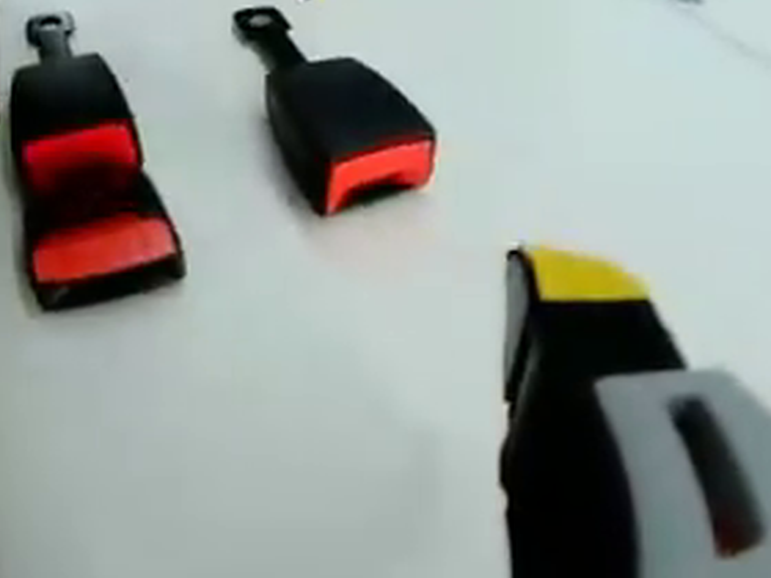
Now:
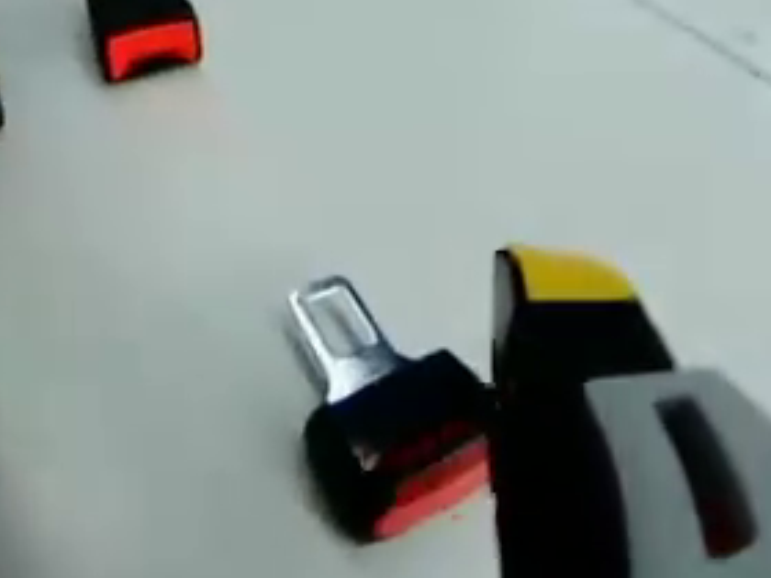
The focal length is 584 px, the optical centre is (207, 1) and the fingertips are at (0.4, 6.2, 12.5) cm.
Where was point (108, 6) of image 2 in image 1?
[320, 119]
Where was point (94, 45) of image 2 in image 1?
[287, 159]
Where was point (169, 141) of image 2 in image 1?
[392, 284]
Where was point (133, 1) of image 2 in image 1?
[350, 111]
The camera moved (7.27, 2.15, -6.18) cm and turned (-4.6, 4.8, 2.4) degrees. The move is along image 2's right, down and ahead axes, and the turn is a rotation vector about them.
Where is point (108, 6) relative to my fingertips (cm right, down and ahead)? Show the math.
Same point in image 1: (320, 119)
Lens distortion: small
Without the rotation = (320, 119) rotated by (4.6, -4.8, -2.4) degrees = (273, 66)
Shift in x = 273 − 108 = 165 px
Pixels from centre = 273 − 207 = 66 px
Depth = (focal length × move right − pixels from centre × move ahead) / shift = (584 × 7.27 − 66 × (-6.18)) / 165 = (4245.68 − (-407.88)) / 165 = 4653.56 / 165 = 28.2 cm
Right of the camera = (x − centre x) × depth / focal length = (108 − 207) × 28.2 / 584 = -4.8 cm
Down from the camera = (y − centre y) × depth / focal length = (6 − 1) × 28.2 / 584 = 0.2 cm
Offset = (right, down, depth) − fingertips = (-4.8, 0.2, 28.2) − (0.4, 6.2, 12.5) = (-5.2, -6.0, 15.7) cm
Between the fingers? no
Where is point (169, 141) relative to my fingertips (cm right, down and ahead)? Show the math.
Same point in image 1: (392, 284)
Lens distortion: too large to triangulate
Depth ≈ 24.4 cm
Right of the camera ≈ -1.6 cm
Down from the camera ≈ 6.0 cm
Offset = (right, down, depth) − fingertips = (-1.6, 6.0, 24.4) − (0.4, 6.2, 12.5) = (-2.0, -0.2, 11.9) cm
Between the fingers? no
